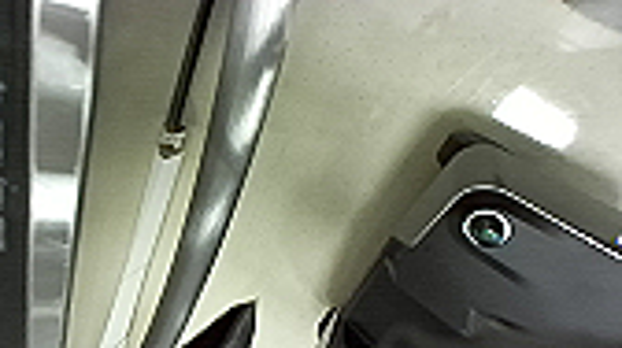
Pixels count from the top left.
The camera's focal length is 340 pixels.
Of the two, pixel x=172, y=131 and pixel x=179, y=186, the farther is pixel x=179, y=186.
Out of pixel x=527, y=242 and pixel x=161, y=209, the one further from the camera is pixel x=161, y=209.
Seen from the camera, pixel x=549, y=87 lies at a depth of 24.0 inches.
